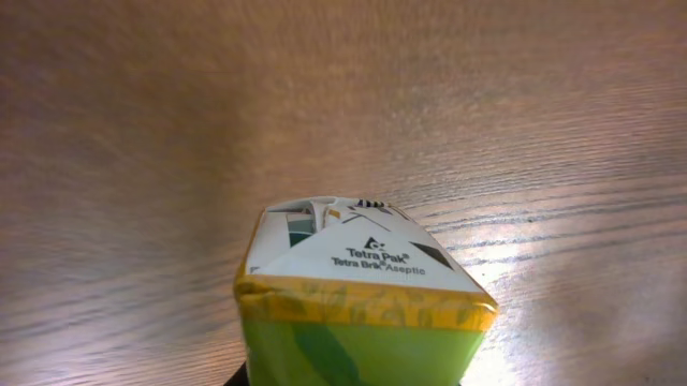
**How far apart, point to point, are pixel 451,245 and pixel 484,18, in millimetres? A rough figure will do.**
approximately 107 millimetres

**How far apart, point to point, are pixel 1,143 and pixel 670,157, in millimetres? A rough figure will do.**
approximately 317 millimetres

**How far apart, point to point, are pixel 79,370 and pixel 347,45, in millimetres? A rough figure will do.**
approximately 189 millimetres

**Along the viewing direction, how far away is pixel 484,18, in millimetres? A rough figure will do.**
approximately 156 millimetres

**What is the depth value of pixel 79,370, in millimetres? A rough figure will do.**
approximately 157 millimetres

